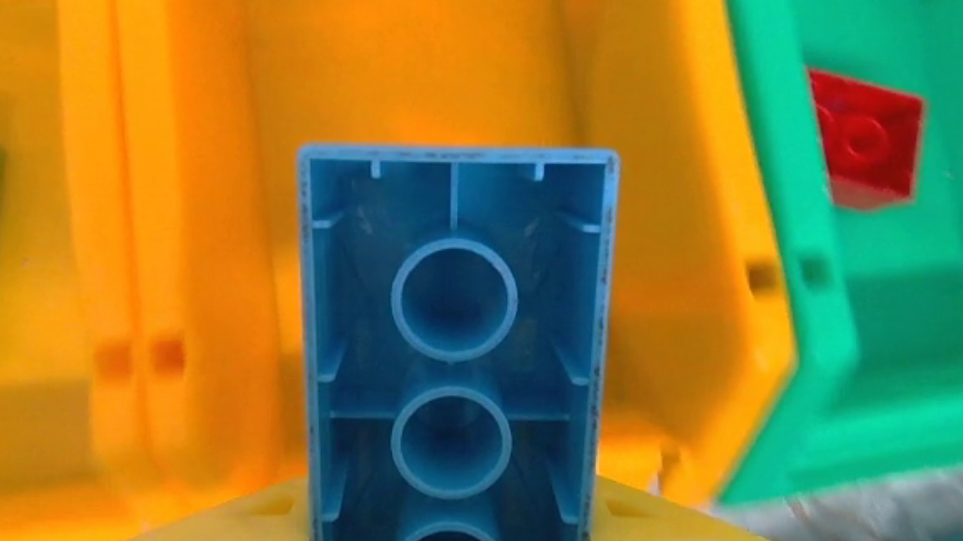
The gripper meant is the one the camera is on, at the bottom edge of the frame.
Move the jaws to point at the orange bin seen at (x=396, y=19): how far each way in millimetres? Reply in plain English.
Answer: Along its own axes, the gripper should go toward the orange bin seen at (x=396, y=19) by 16 mm left and 54 mm up.
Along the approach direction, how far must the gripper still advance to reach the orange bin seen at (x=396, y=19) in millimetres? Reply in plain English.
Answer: The gripper's remaining advance to be level with the orange bin seen at (x=396, y=19) is 148 mm.
